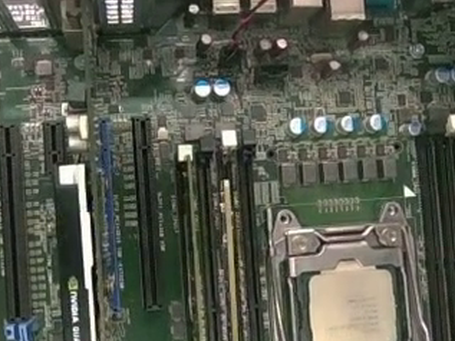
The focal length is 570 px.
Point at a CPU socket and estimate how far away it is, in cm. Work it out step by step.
Location: (348, 308)
Edge pixels: (272, 314), (420, 301)
Size in the image = sqrt((420 - 272)^2 + (314 - 301)^2) = 149 px
True size ≈ 7.6 cm
Distance from the camera = focal length * true size / size in the image = 570 * 7.6 / 149 = 29.1 cm
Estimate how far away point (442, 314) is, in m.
0.285
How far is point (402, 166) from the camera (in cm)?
29.0
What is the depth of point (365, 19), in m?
0.263
